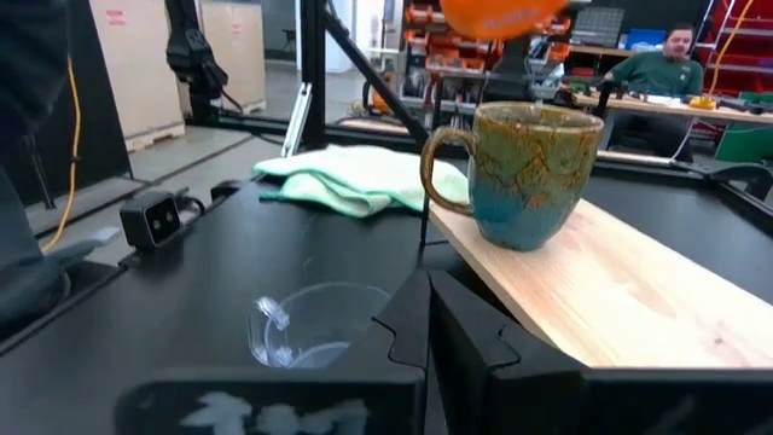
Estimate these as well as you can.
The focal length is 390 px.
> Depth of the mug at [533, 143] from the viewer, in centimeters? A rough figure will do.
28 cm
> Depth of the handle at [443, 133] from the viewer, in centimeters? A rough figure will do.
31 cm
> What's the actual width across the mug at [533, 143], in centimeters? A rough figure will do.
13 cm
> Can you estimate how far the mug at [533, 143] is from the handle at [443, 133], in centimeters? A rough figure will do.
7 cm
